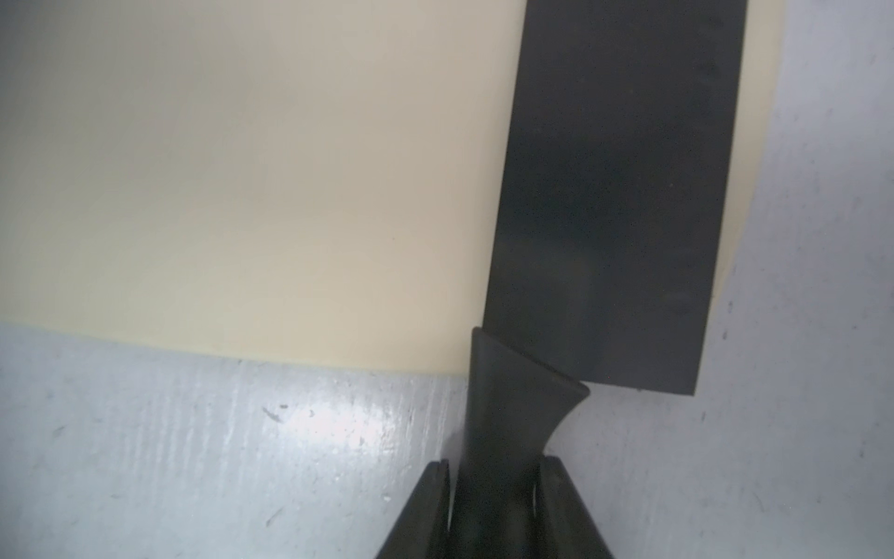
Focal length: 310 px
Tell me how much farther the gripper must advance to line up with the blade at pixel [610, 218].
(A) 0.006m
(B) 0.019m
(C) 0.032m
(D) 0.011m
C
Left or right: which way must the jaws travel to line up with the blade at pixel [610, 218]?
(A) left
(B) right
B
